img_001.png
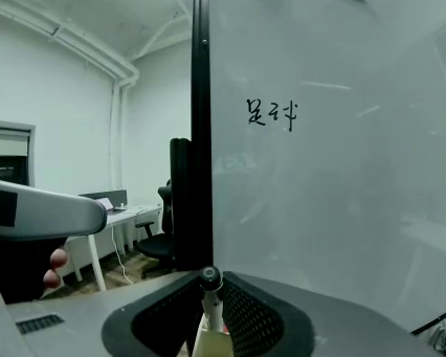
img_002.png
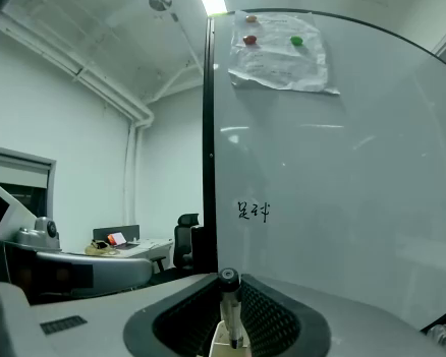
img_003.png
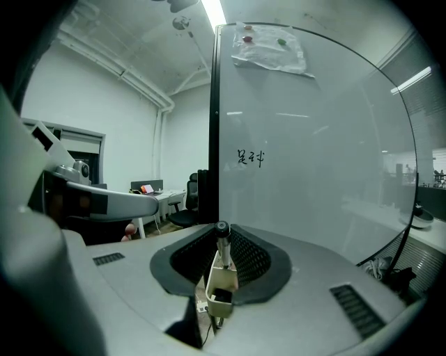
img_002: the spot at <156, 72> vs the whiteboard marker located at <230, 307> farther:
The spot at <156, 72>
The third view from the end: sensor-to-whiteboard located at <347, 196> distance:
13.5 centimeters
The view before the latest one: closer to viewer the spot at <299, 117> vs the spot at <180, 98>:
The spot at <299, 117>
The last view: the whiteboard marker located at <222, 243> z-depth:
9.9 centimeters
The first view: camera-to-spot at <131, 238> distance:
218.7 centimeters
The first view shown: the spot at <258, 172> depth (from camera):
14.6 centimeters
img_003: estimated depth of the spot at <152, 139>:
214.9 centimeters
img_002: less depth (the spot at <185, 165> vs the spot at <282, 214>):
The spot at <282, 214>
